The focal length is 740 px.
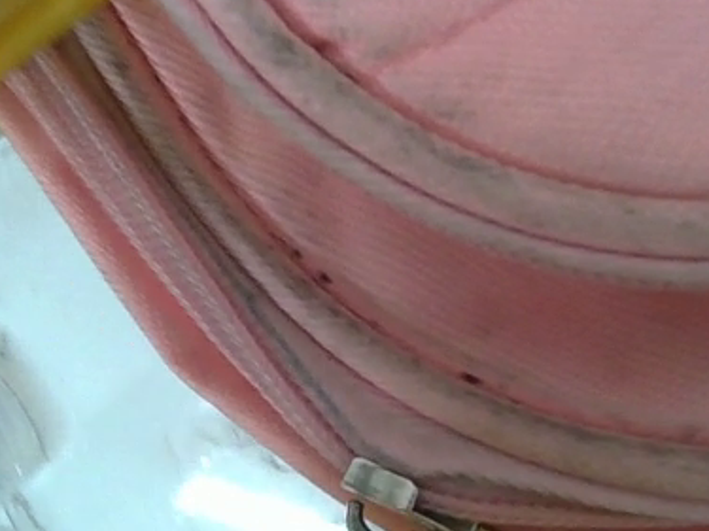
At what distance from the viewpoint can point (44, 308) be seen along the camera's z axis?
0.195 meters

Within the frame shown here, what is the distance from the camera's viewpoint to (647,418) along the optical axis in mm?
67

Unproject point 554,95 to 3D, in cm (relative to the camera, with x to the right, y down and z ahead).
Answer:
(1.7, -1.4, 6.1)

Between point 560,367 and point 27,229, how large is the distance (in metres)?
0.164

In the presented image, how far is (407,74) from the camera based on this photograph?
0.063m

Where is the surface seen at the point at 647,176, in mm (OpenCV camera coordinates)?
(24, -7, 60)

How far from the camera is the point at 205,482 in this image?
18.4 centimetres

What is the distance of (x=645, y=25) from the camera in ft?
0.194

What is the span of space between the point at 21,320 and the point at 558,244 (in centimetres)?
17.2

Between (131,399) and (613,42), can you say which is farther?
(131,399)

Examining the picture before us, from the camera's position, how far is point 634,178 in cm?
6.0

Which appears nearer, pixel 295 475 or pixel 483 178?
pixel 483 178

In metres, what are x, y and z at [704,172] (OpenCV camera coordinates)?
(0.029, -0.008, 0.059)

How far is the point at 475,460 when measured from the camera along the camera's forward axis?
0.072 metres

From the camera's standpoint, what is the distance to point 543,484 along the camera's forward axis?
0.228ft

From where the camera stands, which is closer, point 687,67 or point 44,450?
point 687,67

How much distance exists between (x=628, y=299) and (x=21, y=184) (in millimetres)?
170

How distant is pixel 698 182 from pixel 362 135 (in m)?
0.028

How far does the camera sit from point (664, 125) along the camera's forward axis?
0.195 feet
